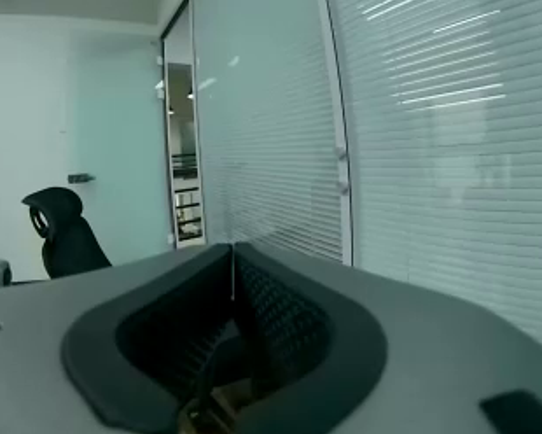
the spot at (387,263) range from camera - 710 mm
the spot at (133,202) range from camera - 2209 mm
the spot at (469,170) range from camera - 484 mm
